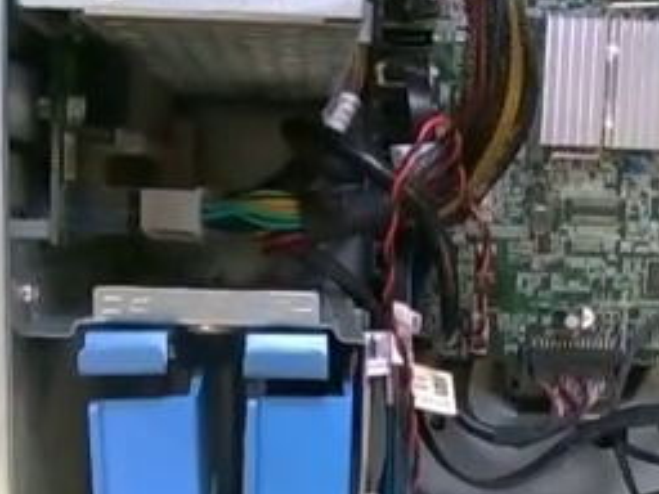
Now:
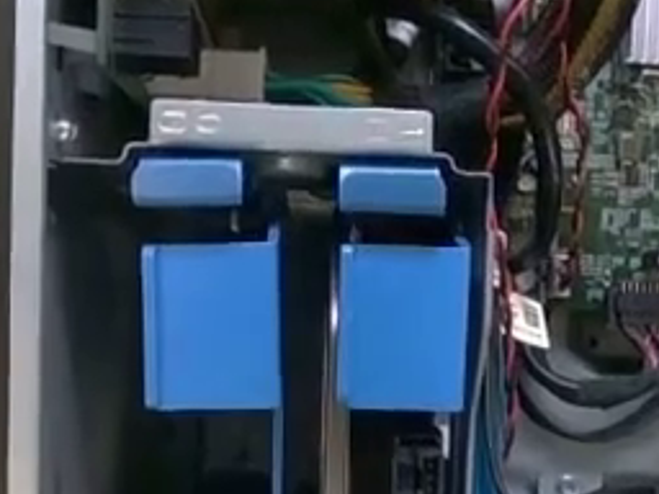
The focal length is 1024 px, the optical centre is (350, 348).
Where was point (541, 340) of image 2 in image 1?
[449, 407]
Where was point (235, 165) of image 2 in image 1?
[162, 339]
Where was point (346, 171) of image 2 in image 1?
[251, 339]
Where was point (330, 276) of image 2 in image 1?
[242, 417]
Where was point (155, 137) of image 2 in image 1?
[98, 315]
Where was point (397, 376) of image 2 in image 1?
out of view
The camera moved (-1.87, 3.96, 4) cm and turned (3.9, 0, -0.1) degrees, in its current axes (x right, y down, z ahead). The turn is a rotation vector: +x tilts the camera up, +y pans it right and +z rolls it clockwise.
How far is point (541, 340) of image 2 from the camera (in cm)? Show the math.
Match in image 1: (449, 407)
Lens distortion: small
Without the rotation = (449, 407) rotated by (-3.9, 0, 0.1) degrees = (449, 477)
Disparity in y = 477 − 340 = 137 px
Pixels from centre = 477 − 348 = 129 px
Depth = (focal length × move down − pixels from centre × move ahead) ÷ disparity = (1024 × 3.96 − 129 × 4) ÷ 137 = (4055.04 − 516) ÷ 137 = 3539.04 ÷ 137 = 25.8 cm
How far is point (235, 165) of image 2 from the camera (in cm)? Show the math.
Match in image 1: (162, 339)
Lens distortion: small
Without the rotation = (162, 339) rotated by (-3.9, 0, 0.1) degrees = (162, 408)
Disparity in y = 408 − 165 = 243 px
Pixels from centre = 408 − 348 = 60 px
Depth = (focal length × move down − pixels from centre × move ahead) ÷ disparity = (1024 × 3.96 − 60 × 4) ÷ 243 = (4055.04 − 240) ÷ 243 = 3815.04 ÷ 243 = 15.7 cm
